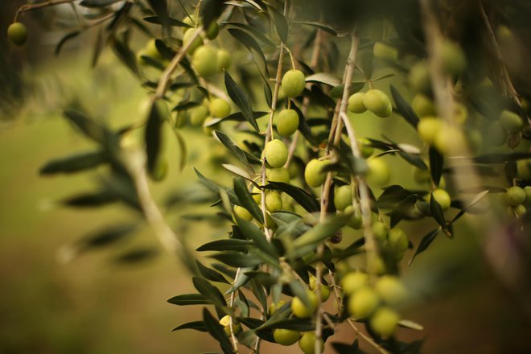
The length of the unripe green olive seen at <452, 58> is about 2 cm.
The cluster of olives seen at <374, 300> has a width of 4 cm.
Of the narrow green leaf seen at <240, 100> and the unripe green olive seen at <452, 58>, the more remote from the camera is the narrow green leaf.
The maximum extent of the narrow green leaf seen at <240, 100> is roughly 5 cm.
